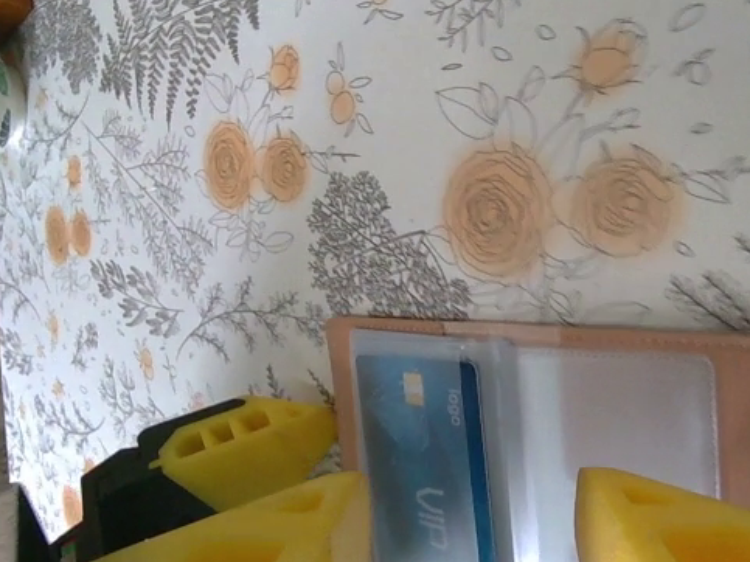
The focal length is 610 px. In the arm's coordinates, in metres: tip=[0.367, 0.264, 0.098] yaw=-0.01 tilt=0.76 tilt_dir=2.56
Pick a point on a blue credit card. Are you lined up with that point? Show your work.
Blue credit card: pixel (418, 404)
Where the gripper would land if lowered straight down: (670, 385)
Gap right in the picture ≈ -0.082 m
Gap up in the picture ≈ -0.017 m
Picture right, in the arm's axes = (cos(yaw), sin(yaw)) = (cos(-0.01), sin(-0.01)) = (1.000, -0.010)
Picture up, in the arm's axes = (-sin(yaw), cos(yaw)) = (0.010, 1.000)
Move = gap right * picture right + gap up * picture up = -0.082 * (1.000, -0.010) + (-0.017) * (0.010, 1.000) = (-0.082, -0.016) m
New position = tip + move = (0.367, 0.264) + (-0.082, -0.016) = (0.285, 0.248) m
Distance to move = sqrt((-0.082)^2 + (-0.016)^2) = 0.084 m
Lined up (within 0.02 m)? 0.084 >= 0.02, so no
